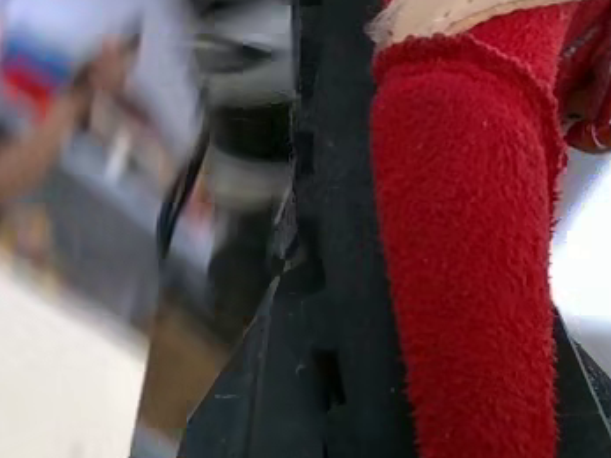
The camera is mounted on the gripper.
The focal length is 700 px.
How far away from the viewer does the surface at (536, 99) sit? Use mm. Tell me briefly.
Roughly 62 mm.
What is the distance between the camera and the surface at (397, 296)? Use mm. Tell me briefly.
Somewhere near 61 mm.
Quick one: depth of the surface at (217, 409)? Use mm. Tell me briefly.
I'd say 70 mm.
